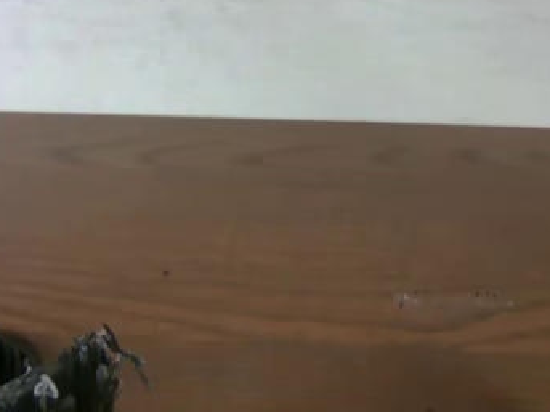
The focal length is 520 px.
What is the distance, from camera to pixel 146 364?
32.4 centimetres

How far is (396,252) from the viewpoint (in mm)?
396

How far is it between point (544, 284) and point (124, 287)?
0.300 metres

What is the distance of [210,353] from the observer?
0.326 metres

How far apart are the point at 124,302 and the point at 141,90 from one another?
339 millimetres

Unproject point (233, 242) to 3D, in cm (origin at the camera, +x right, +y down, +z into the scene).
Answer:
(-3.1, 2.9, 42.2)

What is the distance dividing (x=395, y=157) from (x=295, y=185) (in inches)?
4.55

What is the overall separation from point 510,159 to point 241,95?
0.314 m

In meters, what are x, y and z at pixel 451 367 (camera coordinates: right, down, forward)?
(0.105, 0.097, 0.299)

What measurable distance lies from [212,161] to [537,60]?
37.1cm

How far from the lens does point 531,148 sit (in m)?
0.535

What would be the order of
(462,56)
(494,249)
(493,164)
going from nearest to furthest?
(494,249), (493,164), (462,56)

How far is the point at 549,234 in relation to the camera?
40.0 centimetres

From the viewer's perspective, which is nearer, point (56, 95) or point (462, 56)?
point (462, 56)

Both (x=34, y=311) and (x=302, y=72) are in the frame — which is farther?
(x=302, y=72)

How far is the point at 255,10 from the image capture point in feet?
1.861

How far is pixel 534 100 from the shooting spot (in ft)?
1.835

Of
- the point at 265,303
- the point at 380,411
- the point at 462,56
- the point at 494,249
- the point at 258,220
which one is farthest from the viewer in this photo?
the point at 462,56

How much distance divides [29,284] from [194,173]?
180mm

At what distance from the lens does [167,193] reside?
496 mm

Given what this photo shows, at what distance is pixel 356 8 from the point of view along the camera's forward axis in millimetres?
546

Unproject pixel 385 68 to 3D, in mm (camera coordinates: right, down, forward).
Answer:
(125, -156, 572)
